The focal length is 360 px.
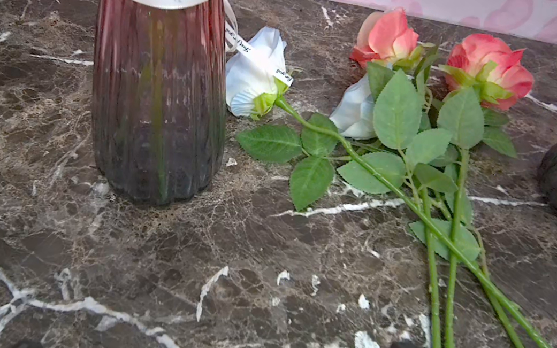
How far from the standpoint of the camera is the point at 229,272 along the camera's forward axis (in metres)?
0.266

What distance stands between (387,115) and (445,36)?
10.31 inches

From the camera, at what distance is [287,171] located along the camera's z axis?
0.332 m

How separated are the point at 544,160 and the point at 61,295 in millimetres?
448

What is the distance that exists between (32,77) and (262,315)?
0.943ft

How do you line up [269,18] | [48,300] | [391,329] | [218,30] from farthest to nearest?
[269,18]
[391,329]
[48,300]
[218,30]

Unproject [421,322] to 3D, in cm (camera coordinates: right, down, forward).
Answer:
(10.0, 10.1, 29.1)

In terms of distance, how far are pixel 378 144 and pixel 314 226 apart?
111 mm

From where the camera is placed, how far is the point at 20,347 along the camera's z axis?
0.079 metres

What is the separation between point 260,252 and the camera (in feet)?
0.925

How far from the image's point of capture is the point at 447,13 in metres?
0.572

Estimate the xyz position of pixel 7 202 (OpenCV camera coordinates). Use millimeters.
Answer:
(-203, 20, 239)

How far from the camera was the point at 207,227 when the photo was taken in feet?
0.915

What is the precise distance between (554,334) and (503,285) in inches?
1.64

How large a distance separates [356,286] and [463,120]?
0.629 ft

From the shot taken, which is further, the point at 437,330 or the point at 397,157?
the point at 397,157

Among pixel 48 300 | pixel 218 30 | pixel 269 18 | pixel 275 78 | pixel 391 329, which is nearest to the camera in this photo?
pixel 218 30

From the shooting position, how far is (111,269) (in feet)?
0.785

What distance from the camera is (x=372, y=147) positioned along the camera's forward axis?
1.169ft

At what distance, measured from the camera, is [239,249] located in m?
0.278

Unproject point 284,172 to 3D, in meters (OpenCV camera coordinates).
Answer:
(0.003, -0.002, 0.330)

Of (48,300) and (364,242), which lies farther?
(364,242)

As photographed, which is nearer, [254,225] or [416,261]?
[254,225]
